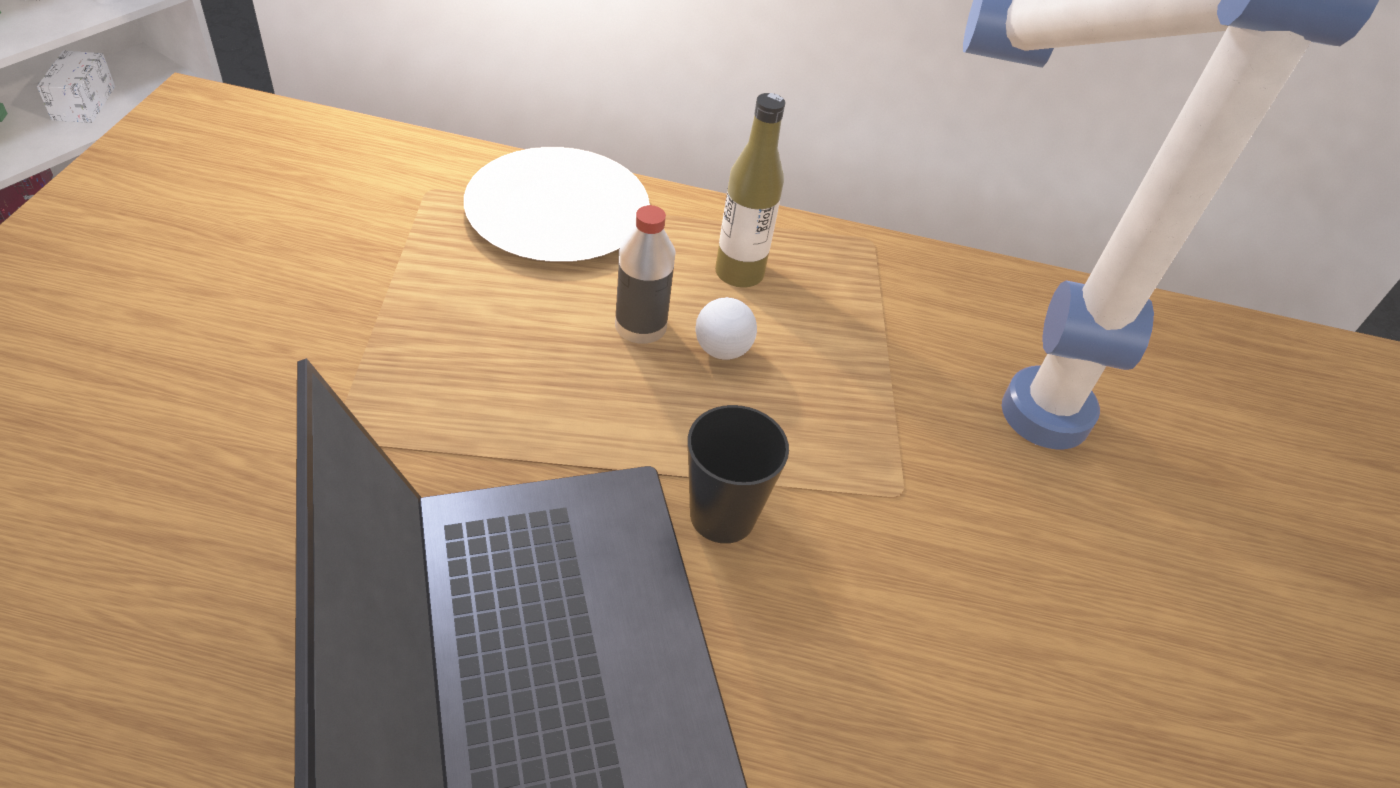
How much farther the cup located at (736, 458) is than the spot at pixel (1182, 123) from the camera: 0.139 m.
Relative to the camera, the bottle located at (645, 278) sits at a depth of 1.013 m.
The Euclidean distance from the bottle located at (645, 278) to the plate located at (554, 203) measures 0.272 m.
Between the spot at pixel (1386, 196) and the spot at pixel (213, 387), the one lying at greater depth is the spot at pixel (1386, 196).
